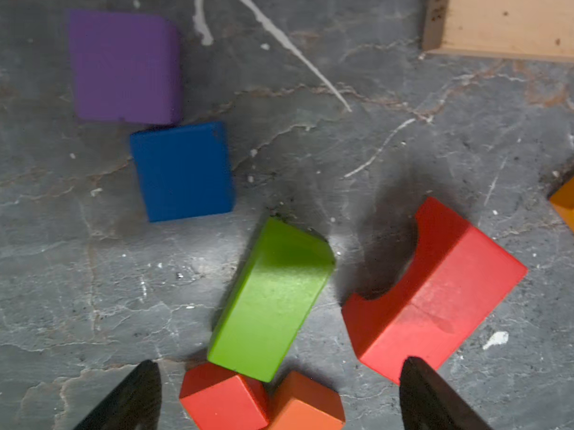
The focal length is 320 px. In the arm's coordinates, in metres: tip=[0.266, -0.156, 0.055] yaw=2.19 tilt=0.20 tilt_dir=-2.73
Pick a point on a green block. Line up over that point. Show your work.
Green block: at (289, 265)
Going straight down, the gripper lands at: (274, 315)
Offset right in the picture ≈ 0.006 m
Offset up in the picture ≈ 0.020 m
Picture right, in the arm's axes = (cos(yaw), sin(yaw)) = (cos(2.19), sin(2.19)) = (-0.580, 0.814)
Picture up, in the arm's axes = (-sin(yaw), cos(yaw)) = (-0.814, -0.580)
Move = offset right × picture right + offset up × picture up = 0.006 × (-0.580, 0.814) + 0.020 × (-0.814, -0.580) = (-0.020, -0.007) m
Target = tip + move = (0.266, -0.156) + (-0.020, -0.007) = (0.246, -0.163) m
Distance to move = √((-0.020)² + (-0.007)²) = 0.021 m
Already lined up (within 0.02 m)? 0.021 ≥ 0.02, so no
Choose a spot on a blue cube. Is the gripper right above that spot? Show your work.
Blue cube: at (179, 155)
Going straight down, the gripper lands at: (274, 315)
Offset right in the picture ≈ -0.031 m
Offset up in the picture ≈ 0.059 m
Picture right, in the arm's axes = (cos(yaw), sin(yaw)) = (cos(2.19), sin(2.19)) = (-0.580, 0.814)
Picture up, in the arm's axes = (-sin(yaw), cos(yaw)) = (-0.814, -0.580)
Move = offset right × picture right + offset up × picture up = -0.031 × (-0.580, 0.814) + 0.059 × (-0.814, -0.580) = (-0.030, -0.059) m
Target = tip + move = (0.266, -0.156) + (-0.030, -0.059) = (0.236, -0.215) m
Distance to move = √((-0.030)² + (-0.059)²) = 0.066 m
Lined up (within 0.02 m)? 0.066 ≥ 0.02, so no
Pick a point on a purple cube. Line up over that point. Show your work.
Purple cube: at (126, 47)
Going straight down, the gripper lands at: (274, 315)
Offset right in the picture ≈ -0.044 m
Offset up in the picture ≈ 0.090 m
Picture right, in the arm's axes = (cos(yaw), sin(yaw)) = (cos(2.19), sin(2.19)) = (-0.580, 0.814)
Picture up, in the arm's axes = (-sin(yaw), cos(yaw)) = (-0.814, -0.580)
Move = offset right × picture right + offset up × picture up = -0.044 × (-0.580, 0.814) + 0.090 × (-0.814, -0.580) = (-0.048, -0.088) m
Target = tip + move = (0.266, -0.156) + (-0.048, -0.088) = (0.218, -0.244) m
Distance to move = √((-0.048)² + (-0.088)²) = 0.100 m
Already lined up (within 0.02 m)? 0.100 ≥ 0.02, so no
